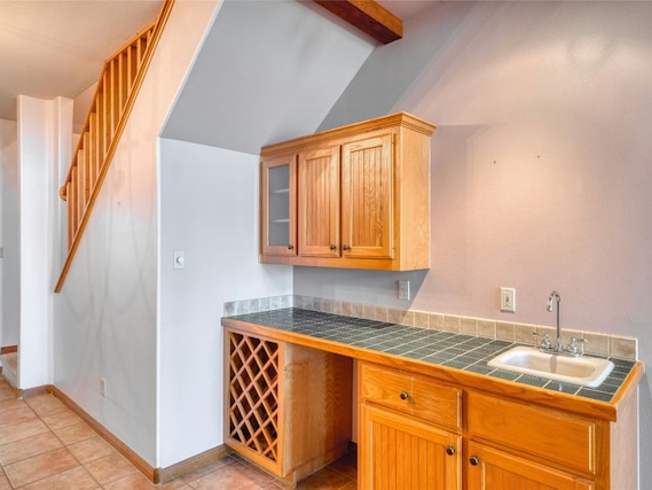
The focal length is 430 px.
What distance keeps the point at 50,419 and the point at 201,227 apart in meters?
2.07

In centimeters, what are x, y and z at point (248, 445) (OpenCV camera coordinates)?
(-47, 120, 261)

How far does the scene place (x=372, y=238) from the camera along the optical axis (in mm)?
2308

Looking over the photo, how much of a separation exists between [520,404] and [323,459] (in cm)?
150

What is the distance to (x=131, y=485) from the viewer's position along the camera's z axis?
2.44 metres

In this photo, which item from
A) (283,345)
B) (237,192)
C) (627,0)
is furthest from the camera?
(237,192)

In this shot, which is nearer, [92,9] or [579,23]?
[579,23]

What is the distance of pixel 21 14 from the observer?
245 cm

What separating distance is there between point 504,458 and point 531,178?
1233 mm

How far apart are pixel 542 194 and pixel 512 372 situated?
2.84ft

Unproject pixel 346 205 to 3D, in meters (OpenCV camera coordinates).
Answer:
(0.12, -0.22, 2.43)

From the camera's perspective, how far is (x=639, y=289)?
5.83 ft

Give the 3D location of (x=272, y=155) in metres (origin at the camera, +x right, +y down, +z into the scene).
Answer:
(-0.36, -0.59, 2.87)

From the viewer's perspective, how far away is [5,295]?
4.41 meters

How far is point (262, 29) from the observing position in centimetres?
214

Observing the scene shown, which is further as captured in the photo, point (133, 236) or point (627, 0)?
point (133, 236)

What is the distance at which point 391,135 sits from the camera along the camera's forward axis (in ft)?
7.27

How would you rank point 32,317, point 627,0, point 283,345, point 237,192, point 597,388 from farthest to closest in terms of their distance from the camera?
point 32,317, point 237,192, point 283,345, point 627,0, point 597,388

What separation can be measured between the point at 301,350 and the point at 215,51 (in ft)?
5.35

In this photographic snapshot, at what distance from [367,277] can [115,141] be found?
1885 millimetres

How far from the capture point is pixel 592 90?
6.18 ft

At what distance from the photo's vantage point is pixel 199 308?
8.73 feet

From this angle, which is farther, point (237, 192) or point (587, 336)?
point (237, 192)
